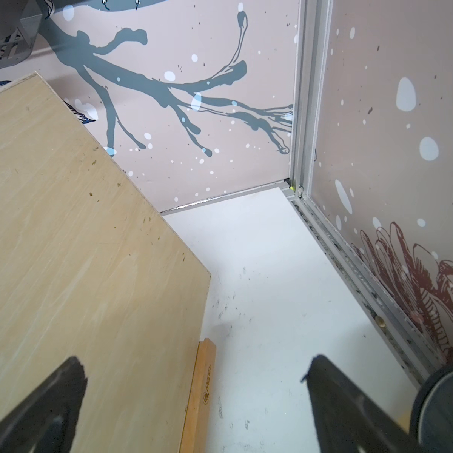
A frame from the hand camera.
- the plywood sheet at (10, 261) depth value: 17 cm
- the plywood sheet at (10, 261) lateral side: left
